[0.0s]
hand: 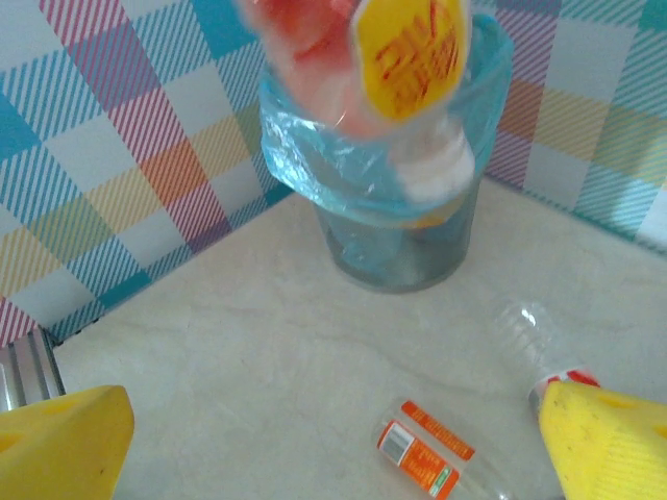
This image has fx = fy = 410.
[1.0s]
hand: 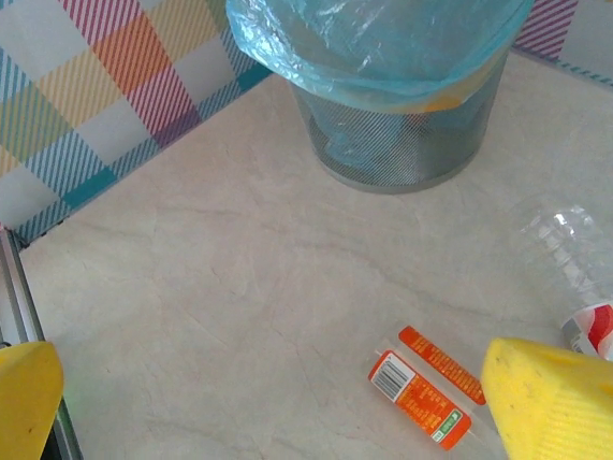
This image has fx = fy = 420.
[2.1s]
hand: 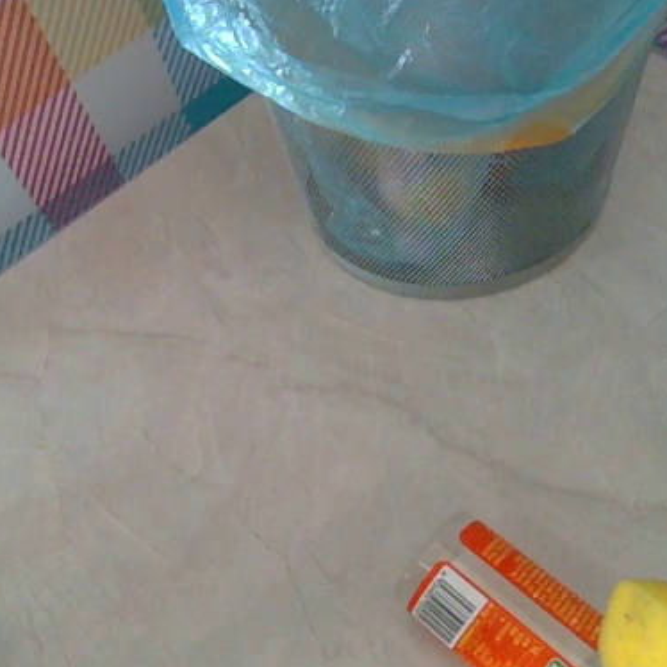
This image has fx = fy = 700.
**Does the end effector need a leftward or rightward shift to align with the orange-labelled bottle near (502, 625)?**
Right

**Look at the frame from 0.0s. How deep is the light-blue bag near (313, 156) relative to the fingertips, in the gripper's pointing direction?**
13.1 inches

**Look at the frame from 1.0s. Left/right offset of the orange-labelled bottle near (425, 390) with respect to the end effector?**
Right by 4.7 inches

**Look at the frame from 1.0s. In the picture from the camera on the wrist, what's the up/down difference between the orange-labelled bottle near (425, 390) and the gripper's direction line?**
Down by 7.6 inches

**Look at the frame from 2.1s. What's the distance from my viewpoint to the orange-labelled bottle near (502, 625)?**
12.2 inches

